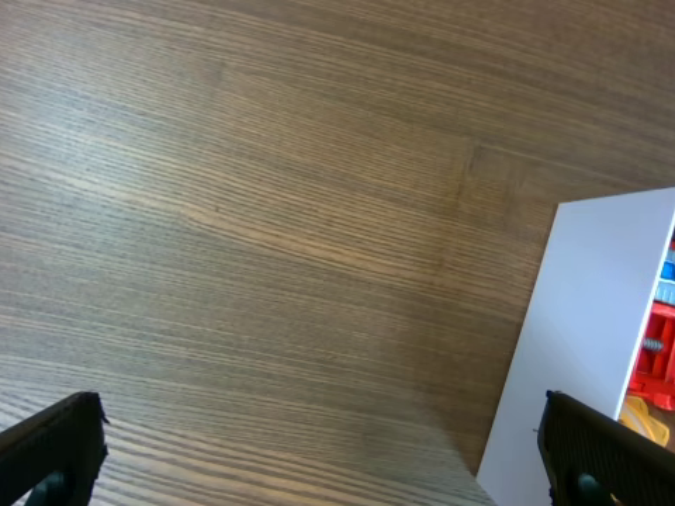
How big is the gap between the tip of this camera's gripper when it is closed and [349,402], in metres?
0.20

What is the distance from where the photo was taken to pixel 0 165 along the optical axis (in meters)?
0.25

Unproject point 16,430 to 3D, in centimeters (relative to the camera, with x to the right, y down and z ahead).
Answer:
(-5.2, 2.9, 7.2)

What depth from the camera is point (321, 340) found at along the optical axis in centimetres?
28.0

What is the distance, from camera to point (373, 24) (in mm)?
284

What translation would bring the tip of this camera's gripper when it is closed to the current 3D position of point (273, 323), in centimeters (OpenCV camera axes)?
(-3.5, 0.9, 18.1)

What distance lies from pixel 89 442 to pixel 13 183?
0.747ft

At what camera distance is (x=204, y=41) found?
10.61 inches

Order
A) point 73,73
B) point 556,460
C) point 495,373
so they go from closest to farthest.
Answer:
point 556,460, point 73,73, point 495,373

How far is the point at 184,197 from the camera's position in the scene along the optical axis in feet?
0.88

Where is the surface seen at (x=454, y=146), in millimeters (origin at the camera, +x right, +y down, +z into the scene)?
(74, -67, 292)

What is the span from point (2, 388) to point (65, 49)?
0.20 metres

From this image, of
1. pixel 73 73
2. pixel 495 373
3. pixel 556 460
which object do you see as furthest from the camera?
pixel 495 373

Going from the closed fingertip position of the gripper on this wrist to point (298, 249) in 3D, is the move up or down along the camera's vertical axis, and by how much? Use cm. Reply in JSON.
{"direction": "up", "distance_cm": 3.6}

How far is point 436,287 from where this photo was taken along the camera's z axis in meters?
0.29

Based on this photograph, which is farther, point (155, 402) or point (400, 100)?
point (400, 100)

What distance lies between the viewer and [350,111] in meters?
0.28

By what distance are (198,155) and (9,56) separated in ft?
0.39

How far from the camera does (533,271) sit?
0.30 metres

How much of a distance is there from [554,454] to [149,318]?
232 millimetres

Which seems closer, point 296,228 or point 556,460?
point 556,460

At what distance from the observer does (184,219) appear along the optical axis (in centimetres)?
26.8

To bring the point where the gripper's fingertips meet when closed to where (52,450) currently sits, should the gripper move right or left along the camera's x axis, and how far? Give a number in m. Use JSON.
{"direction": "left", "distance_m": 0.046}

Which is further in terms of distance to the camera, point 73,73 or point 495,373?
point 495,373

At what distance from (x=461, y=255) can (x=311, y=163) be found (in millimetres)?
111

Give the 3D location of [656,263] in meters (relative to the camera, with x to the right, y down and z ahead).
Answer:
(0.144, 0.005, 0.208)

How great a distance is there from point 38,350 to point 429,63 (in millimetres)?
292
